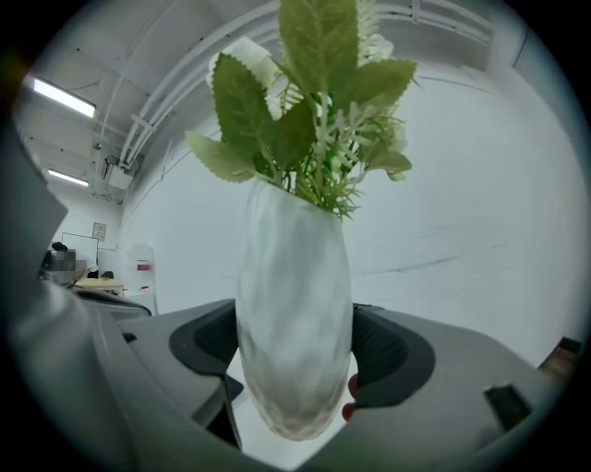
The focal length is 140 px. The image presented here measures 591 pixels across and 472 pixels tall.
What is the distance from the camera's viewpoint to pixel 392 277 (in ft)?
1.589

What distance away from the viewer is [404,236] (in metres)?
0.498

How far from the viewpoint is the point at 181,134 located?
1.448 meters

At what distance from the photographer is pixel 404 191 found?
52.5cm

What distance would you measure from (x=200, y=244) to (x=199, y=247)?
0.030 metres

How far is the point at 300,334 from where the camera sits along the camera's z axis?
57mm

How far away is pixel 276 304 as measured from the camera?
59 mm

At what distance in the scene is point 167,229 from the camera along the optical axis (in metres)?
1.137

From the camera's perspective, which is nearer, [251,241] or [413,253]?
[251,241]

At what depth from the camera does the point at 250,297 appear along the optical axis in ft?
0.205

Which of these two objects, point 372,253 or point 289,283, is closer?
point 289,283

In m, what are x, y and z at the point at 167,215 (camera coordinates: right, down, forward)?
(-1.401, -0.215, 1.190)

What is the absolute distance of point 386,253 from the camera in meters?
0.511

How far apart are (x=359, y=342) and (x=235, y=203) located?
3.002ft

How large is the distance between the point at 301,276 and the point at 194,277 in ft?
3.743

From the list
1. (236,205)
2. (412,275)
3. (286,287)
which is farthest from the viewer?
(236,205)

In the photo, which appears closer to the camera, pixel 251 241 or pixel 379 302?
pixel 251 241

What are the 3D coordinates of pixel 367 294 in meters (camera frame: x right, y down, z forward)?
(0.288, 0.241, 0.503)

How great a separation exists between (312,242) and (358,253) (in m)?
0.547

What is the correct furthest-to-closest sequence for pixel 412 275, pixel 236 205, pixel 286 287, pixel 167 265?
pixel 167 265
pixel 236 205
pixel 412 275
pixel 286 287

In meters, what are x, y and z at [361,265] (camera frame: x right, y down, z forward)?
(0.266, 0.123, 0.535)

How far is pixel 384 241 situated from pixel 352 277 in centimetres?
20.4

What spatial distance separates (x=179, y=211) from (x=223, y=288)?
927mm
